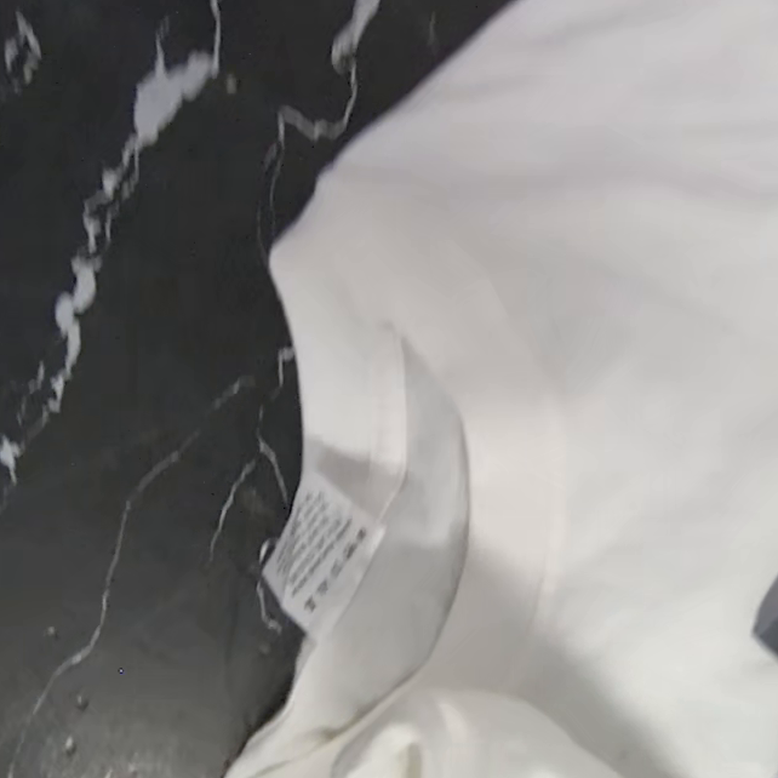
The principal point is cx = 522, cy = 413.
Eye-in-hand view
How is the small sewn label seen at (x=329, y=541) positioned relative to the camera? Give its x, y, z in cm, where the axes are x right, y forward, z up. (-4.4, 20.4, -3.2)
